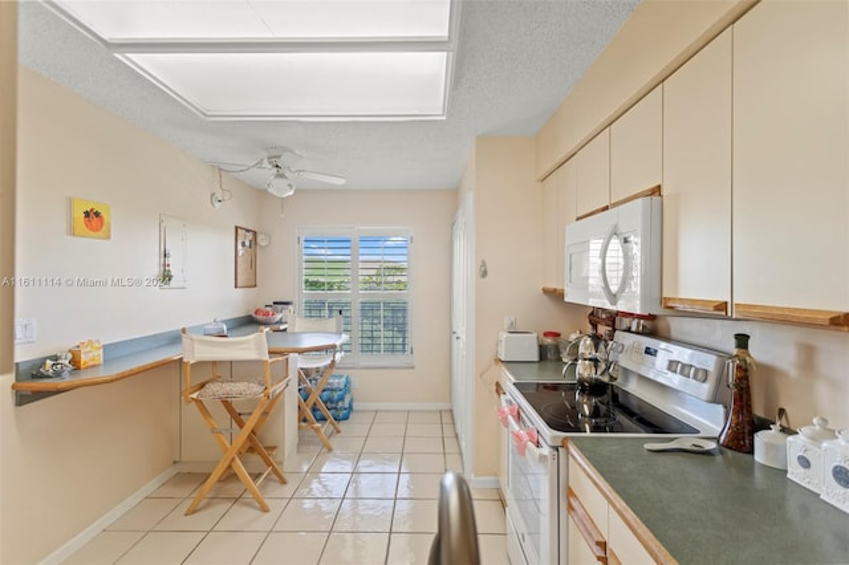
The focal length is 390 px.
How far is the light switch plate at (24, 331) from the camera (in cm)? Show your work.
Edge pixels: (25, 318), (25, 344)
Real size ≈ 11.9 cm
Apparent size = 344 − 318 = 26 px
Depth = focal length × real size ÷ apparent size = 390 × 11.9 ÷ 26 = 178.5 cm
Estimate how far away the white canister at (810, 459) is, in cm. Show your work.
Edge pixels: (817, 416), (798, 484)
Real size ≈ 17.2 cm
Apparent size = √((817 − 798)² + (484 − 416)²) = 71 px
Depth = focal length × real size ÷ apparent size = 390 × 17.2 ÷ 71 = 94.5 cm
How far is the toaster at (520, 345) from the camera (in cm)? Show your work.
Edge pixels: (497, 346), (539, 346)
Real size ≈ 26.0 cm
Apparent size = 539 − 497 = 42 px
Depth = focal length × real size ÷ apparent size = 390 × 26.0 ÷ 42 = 241.4 cm
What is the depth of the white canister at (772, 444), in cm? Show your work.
Edge pixels: (773, 424), (773, 468)
Real size ≈ 12.2 cm
Apparent size = 468 − 424 = 44 px
Depth = focal length × real size ÷ apparent size = 390 × 12.2 ÷ 44 = 108.1 cm
